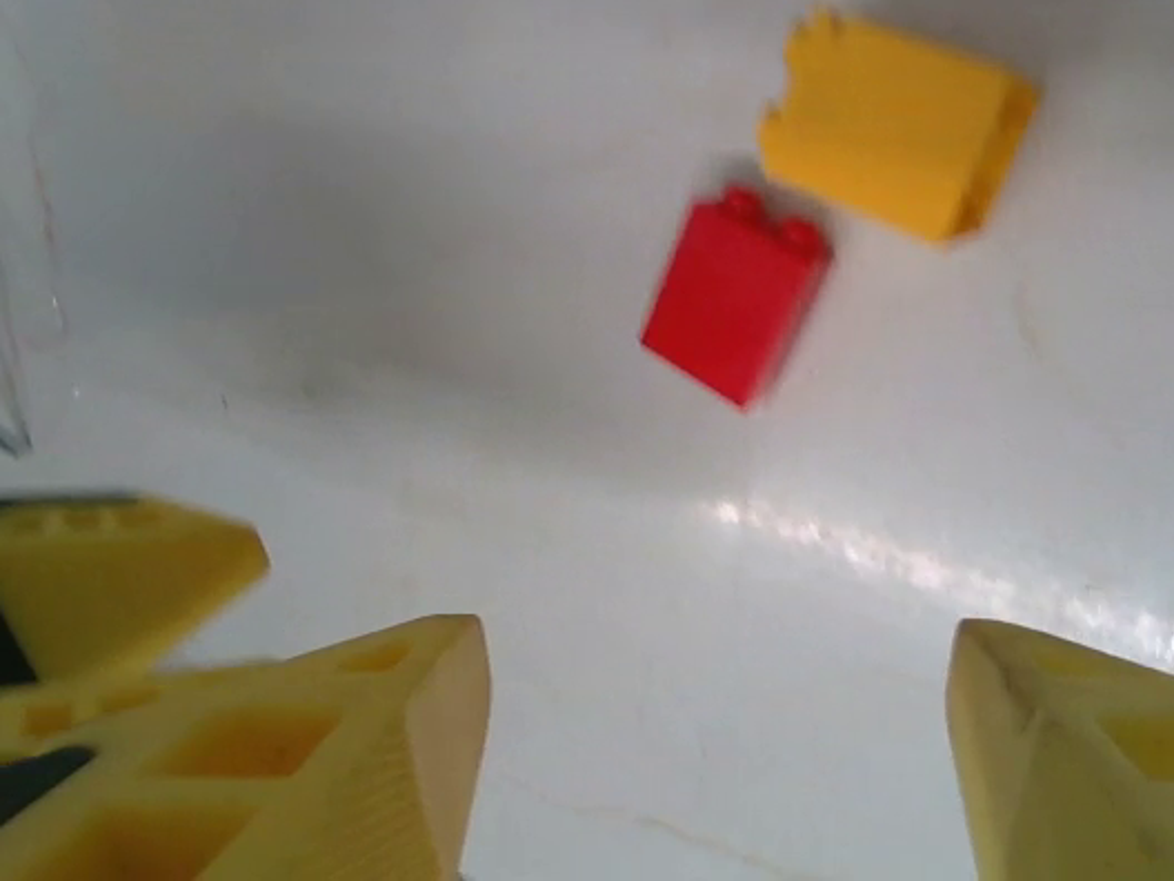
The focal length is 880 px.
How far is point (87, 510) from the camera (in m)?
0.22
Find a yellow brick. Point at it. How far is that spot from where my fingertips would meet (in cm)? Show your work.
Where the fingertips would meet: pixel (719, 659), depth ≈ 9.4 cm
Yellow brick: pixel (892, 125), depth ≈ 15.4 cm
Ahead = object depth − fingertip depth = 15.4 − 9.4 = 6.0 cm
Right of the fingertips ≈ 3.1 cm
Down from the fingertips ≈ -7.3 cm
Distance = √(ahead² + right² + down²) = √(6.0² + 3.1² + (-7.3)²) = 9.9 cm
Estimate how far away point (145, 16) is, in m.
0.30
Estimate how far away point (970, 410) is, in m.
0.19
